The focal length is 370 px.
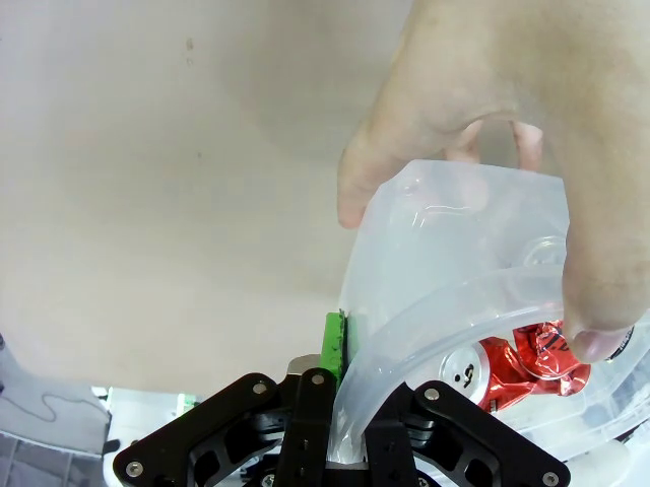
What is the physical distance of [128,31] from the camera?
0.218 meters

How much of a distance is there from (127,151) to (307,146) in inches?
6.00

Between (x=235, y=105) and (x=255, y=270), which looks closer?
(x=235, y=105)

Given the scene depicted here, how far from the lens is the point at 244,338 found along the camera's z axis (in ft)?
1.326

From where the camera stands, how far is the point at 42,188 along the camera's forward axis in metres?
0.271

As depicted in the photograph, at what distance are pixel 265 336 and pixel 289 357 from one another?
4.8cm

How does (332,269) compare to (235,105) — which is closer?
(235,105)

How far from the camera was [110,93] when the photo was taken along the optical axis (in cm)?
24.1

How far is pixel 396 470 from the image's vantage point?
7.8 centimetres

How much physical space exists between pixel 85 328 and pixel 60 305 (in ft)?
0.138

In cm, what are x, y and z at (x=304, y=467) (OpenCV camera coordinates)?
(-0.5, 5.2, 7.7)

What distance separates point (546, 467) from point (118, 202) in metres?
0.344

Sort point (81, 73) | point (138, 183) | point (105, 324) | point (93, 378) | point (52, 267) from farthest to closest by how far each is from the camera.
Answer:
point (93, 378) > point (105, 324) > point (52, 267) > point (138, 183) > point (81, 73)

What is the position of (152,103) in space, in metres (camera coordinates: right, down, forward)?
(-0.136, -0.114, 0.253)

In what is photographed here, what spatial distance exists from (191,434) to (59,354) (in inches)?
17.75

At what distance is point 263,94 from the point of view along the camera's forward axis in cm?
26.4

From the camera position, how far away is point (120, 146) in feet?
0.875

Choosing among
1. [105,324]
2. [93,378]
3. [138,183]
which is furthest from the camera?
[93,378]

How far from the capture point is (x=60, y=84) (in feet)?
0.742

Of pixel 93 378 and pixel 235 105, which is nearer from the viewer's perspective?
pixel 235 105

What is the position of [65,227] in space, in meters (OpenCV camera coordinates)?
(-0.253, -0.021, 0.297)

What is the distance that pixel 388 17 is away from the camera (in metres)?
0.240

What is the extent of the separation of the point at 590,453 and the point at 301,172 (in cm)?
74.1
